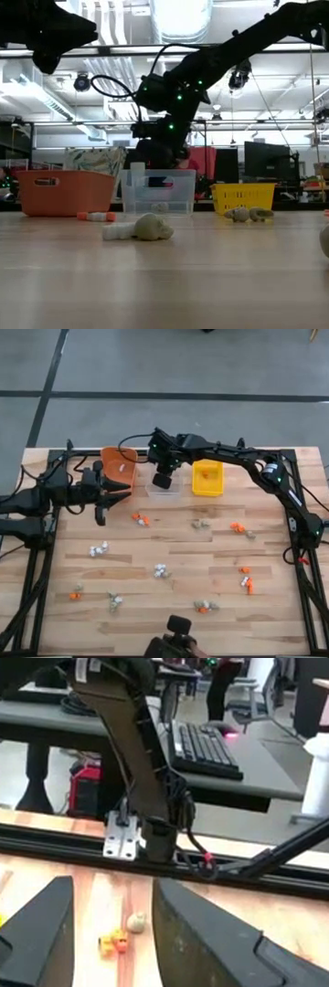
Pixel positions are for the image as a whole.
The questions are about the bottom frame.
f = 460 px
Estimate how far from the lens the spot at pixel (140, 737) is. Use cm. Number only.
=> 53.3
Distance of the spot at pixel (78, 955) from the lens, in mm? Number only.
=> 514
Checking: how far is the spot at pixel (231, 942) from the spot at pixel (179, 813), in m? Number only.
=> 0.605
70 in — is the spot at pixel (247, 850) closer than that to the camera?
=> yes
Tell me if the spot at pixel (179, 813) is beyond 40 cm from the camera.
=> yes
